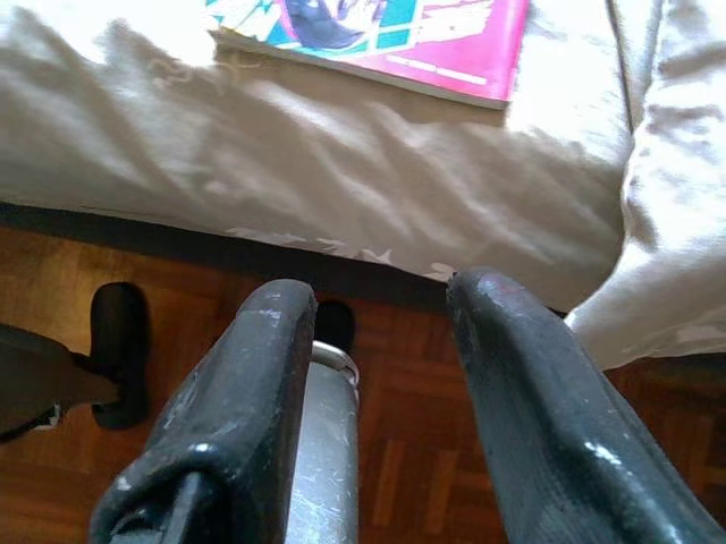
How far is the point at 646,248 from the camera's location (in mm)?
203

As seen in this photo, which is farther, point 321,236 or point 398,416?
point 398,416

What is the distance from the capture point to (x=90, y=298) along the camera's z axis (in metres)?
0.672

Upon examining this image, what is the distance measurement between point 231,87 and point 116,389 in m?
0.553

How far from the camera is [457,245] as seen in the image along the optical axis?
10.96 inches

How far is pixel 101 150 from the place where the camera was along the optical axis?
0.257 metres

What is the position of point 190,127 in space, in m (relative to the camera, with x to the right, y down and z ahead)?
(-0.093, -0.077, 0.247)

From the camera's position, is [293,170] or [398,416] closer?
[293,170]

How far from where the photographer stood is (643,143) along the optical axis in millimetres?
206

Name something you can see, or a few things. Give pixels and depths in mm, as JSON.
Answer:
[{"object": "comic book", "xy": [374, 34], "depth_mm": 227}]

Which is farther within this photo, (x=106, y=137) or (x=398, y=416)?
(x=398, y=416)

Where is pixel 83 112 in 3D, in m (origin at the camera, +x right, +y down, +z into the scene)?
(-0.149, -0.085, 0.243)

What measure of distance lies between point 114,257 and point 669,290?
683 mm

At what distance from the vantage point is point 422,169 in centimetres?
25.1

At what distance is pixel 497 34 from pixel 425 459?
2.129 feet

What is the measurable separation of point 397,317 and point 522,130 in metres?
0.496

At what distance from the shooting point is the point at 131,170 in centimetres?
26.5

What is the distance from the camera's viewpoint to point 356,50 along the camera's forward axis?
226 mm
